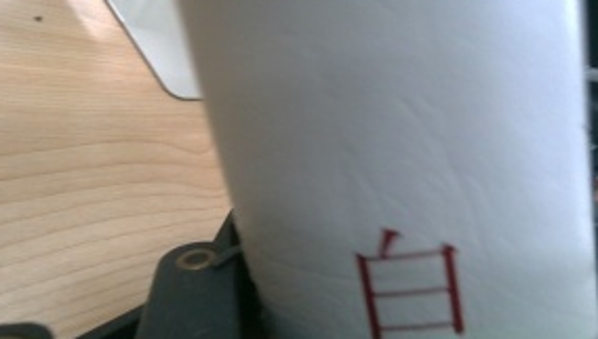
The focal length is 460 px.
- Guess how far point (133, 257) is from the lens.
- 20.1 centimeters
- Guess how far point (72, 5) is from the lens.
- 28.2 centimeters
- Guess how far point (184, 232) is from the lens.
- 22.5 centimeters
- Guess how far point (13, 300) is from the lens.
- 16.5 centimeters
